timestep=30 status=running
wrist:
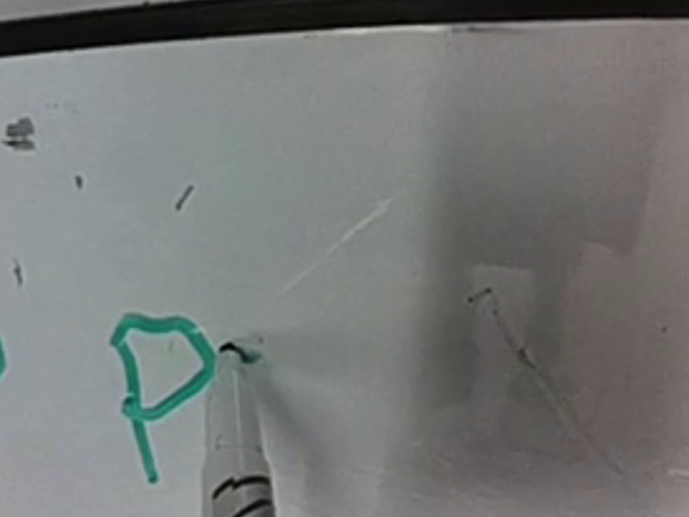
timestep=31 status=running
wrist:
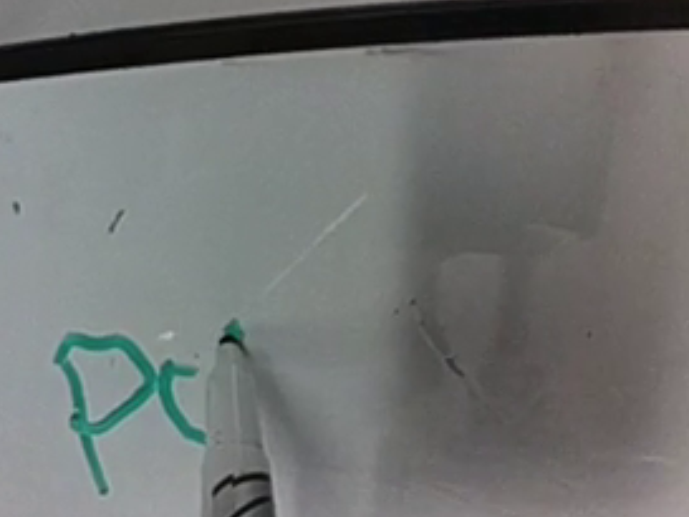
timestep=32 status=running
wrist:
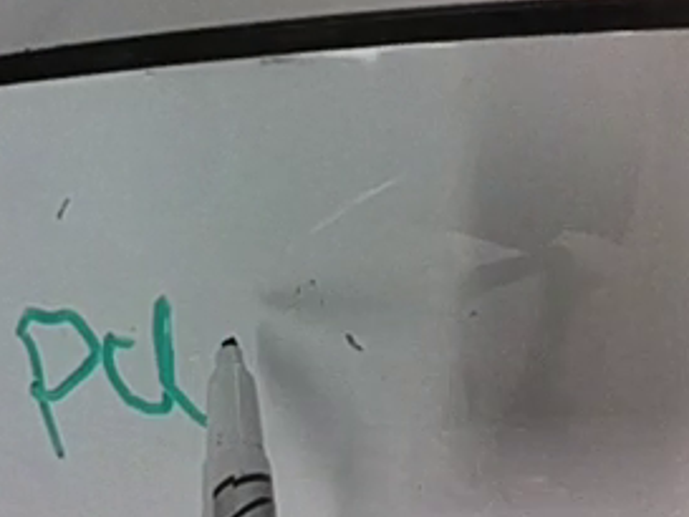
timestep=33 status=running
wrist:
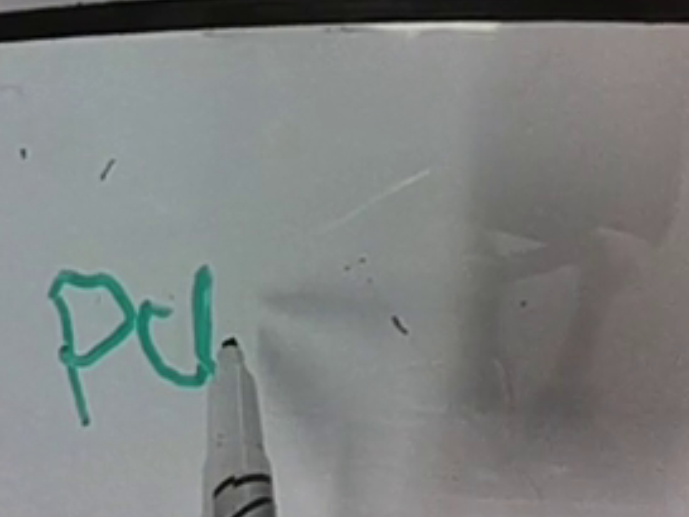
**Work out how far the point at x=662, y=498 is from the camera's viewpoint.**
Approximately 16.4cm.

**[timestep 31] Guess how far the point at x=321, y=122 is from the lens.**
Approximately 12.6cm.

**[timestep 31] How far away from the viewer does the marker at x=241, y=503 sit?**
Approximately 11.0cm.

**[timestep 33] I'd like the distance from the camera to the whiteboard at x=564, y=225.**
Approximately 14.4cm.

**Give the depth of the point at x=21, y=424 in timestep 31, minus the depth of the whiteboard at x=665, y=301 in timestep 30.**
3.4cm.

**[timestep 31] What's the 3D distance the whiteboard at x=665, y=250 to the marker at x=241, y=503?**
Approximately 7.3cm.

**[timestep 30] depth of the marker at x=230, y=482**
Approximately 11.6cm.

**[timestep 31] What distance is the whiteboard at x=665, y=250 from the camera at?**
Approximately 12.9cm.

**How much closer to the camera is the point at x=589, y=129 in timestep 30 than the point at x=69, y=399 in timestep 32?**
6.2cm.

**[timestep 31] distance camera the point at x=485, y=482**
Approximately 15.4cm.

